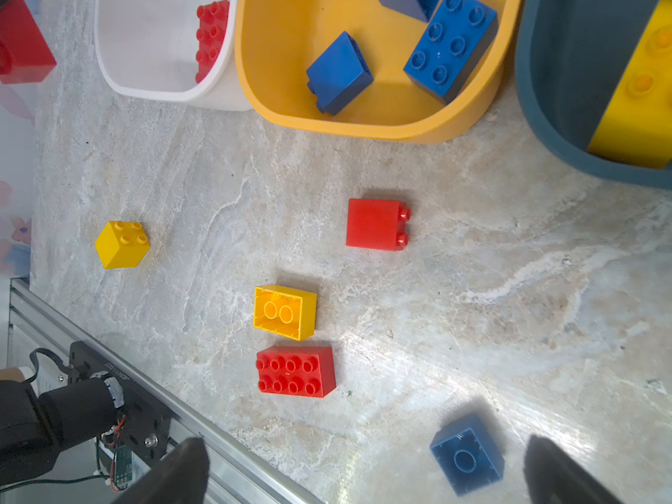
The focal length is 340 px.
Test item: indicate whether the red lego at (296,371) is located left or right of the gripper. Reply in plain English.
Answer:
Horizontally, the red lego at (296,371) is offset from the gripper to the left.
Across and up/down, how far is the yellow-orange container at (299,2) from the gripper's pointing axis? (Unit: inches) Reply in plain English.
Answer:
To center the yellow-orange container at (299,2) on the tool axis, the gripper moves 1.7 in to the left and 5.3 in up.
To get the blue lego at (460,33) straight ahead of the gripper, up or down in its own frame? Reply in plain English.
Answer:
In the end effector's frame, the vertical direction toward the blue lego at (460,33) is up.
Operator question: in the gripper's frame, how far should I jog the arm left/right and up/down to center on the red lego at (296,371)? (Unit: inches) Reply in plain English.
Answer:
The in-plane displacement from the gripper axis to the red lego at (296,371) amounts to 2.1 in to the left and 4.0 in down.
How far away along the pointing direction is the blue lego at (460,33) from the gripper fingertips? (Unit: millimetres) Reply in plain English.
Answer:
The axial distance from the jaws to the blue lego at (460,33) is 163 mm.
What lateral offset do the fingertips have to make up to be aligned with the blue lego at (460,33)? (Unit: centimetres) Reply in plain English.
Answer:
The lateral offset of the blue lego at (460,33) from the gripper fingertips is 5.5 cm to the right.
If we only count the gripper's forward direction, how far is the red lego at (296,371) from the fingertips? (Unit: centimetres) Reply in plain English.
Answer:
Projected onto the approach axis, the distance from the fingertips to the red lego at (296,371) comes to 13.9 cm.
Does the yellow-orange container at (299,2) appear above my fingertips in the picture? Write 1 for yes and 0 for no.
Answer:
1.
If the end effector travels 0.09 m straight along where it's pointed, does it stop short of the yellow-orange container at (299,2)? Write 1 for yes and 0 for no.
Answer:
1
